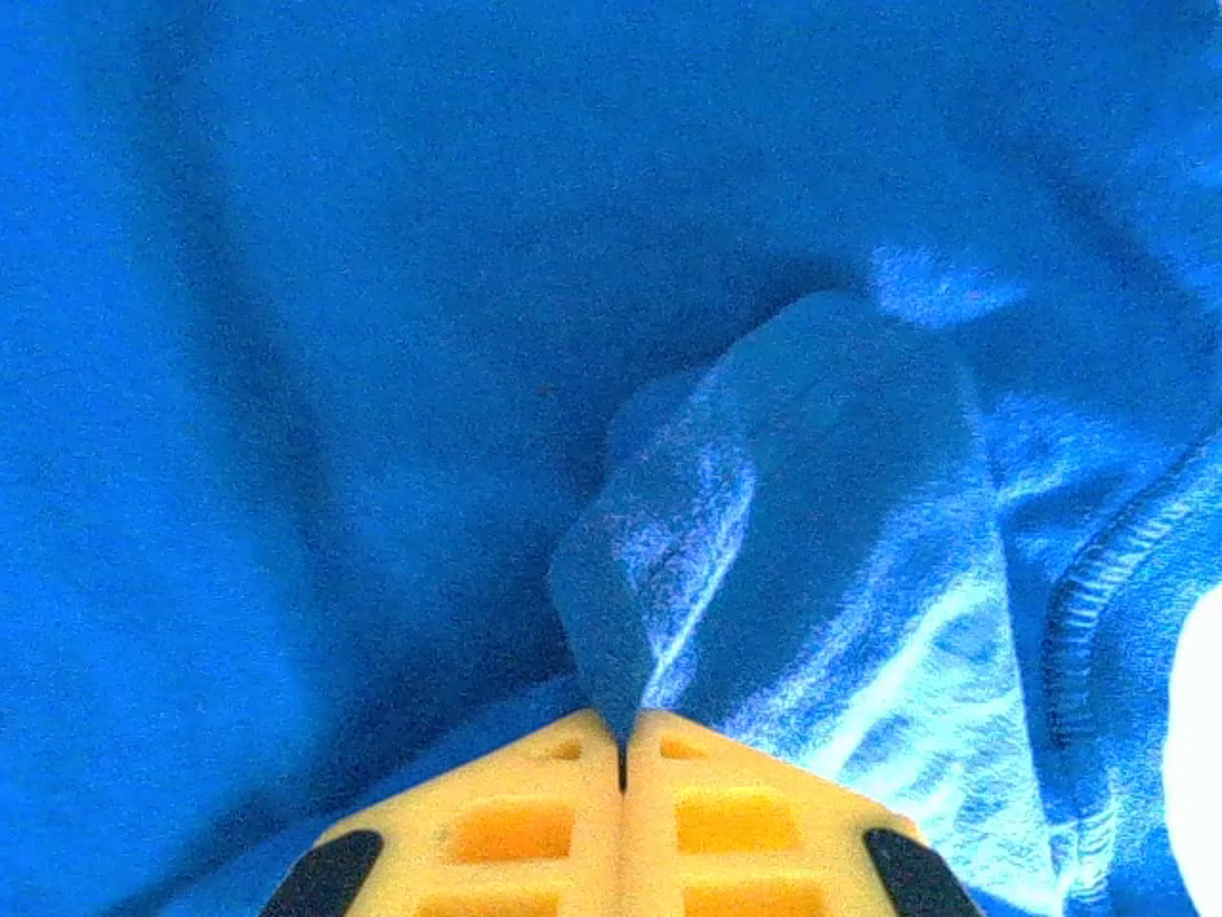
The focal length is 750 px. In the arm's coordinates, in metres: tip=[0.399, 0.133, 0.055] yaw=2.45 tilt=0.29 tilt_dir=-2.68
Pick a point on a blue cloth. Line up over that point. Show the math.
Blue cloth: at (766, 516)
Going straight down, the gripper lands at: (605, 702)
Offset right in the image ≈ 0.030 m
Offset up in the image ≈ 0.021 m
Image right, in the arm's axes = (cos(yaw), sin(yaw)) = (cos(2.45), sin(2.45)) = (-0.770, 0.638)
Image up, in the arm's axes = (-sin(yaw), cos(yaw)) = (-0.638, -0.770)
Move = offset right * image right + offset up * image up = 0.030 * (-0.770, 0.638) + 0.021 * (-0.638, -0.770) = (-0.036, 0.003) m
New position = tip + move = (0.399, 0.133) + (-0.036, 0.003) = (0.363, 0.136) m
Length of the move = sqrt((-0.036)^2 + 0.003^2) = 0.036 m
Already lined up (within 0.02 m)? 0.036 >= 0.02, so no
